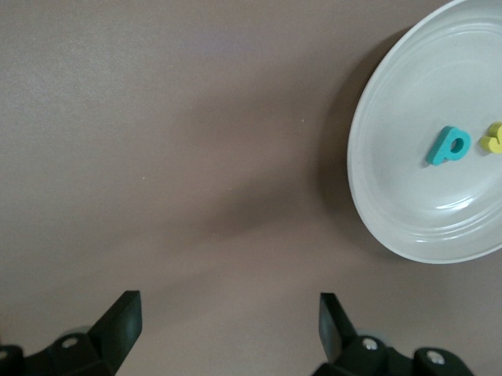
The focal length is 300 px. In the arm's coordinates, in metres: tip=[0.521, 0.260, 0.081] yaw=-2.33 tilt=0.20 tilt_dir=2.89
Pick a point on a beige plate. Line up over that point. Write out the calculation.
Beige plate: at (423, 211)
Where the gripper would land: (227, 232)
Gap right in the picture ≈ 0.164 m
Gap up in the picture ≈ 0.012 m
Picture right, in the arm's axes = (cos(yaw), sin(yaw)) = (cos(-2.33), sin(-2.33)) = (-0.688, -0.725)
Picture up, in the arm's axes = (-sin(yaw), cos(yaw)) = (0.725, -0.688)
Move = gap right × picture right + gap up × picture up = 0.164 × (-0.688, -0.725) + 0.012 × (0.725, -0.688) = (-0.104, -0.127) m
New position = tip + move = (0.521, 0.260) + (-0.104, -0.127) = (0.417, 0.133) m
Distance to move = √((-0.104)² + (-0.127)²) = 0.164 m
Lined up before moving (within 0.02 m)? 0.164 ≥ 0.02, so no
